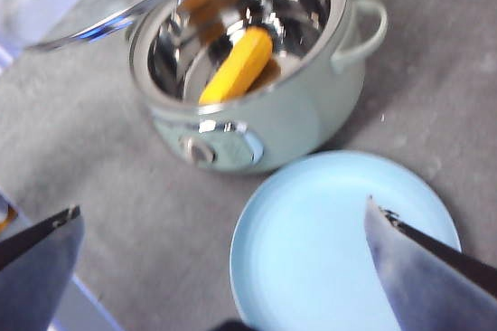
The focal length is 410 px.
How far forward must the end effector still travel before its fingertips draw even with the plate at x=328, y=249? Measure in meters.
0.207 meters
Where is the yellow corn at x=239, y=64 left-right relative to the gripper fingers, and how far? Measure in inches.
0.5 inches right
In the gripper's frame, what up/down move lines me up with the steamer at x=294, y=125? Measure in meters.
0.056 meters down
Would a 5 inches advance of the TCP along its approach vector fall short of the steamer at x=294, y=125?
yes
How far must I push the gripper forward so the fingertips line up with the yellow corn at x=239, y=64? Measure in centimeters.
33.8 centimeters
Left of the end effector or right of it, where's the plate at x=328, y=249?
right
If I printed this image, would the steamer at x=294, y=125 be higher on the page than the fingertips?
yes
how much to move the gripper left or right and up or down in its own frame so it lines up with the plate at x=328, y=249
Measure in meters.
0.096 meters right; 0.166 meters down
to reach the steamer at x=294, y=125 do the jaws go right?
yes
